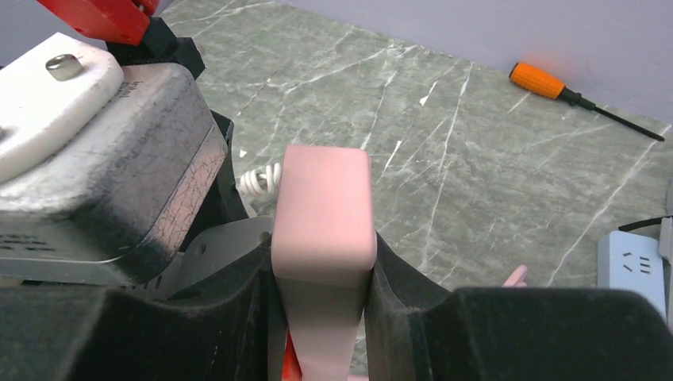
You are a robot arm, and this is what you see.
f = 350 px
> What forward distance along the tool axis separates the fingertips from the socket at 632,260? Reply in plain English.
About 3.0 inches.
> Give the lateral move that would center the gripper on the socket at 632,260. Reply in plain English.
11.0 inches right to line up with the socket at 632,260.
